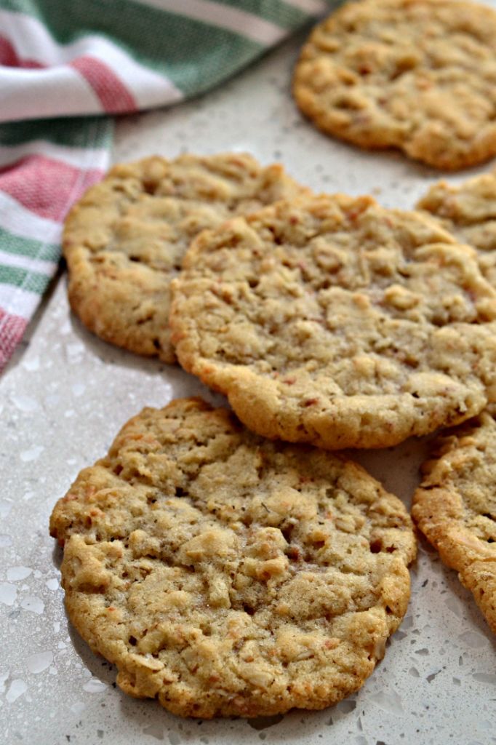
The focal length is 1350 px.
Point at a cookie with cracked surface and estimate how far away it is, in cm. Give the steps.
Position in the image: (233, 565)
Opposite edges: (54, 512), (402, 616)
Apparent size = sqrt((402 - 54)^2 + (616 - 512)^2) = 363 px
Physical size ≈ 8.2 cm
Depth = focal length * physical size / apparent size = 1350 * 8.2 / 363 = 30.5 cm
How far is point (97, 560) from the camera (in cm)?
30.4
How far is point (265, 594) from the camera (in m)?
0.301
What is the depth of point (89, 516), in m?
0.312
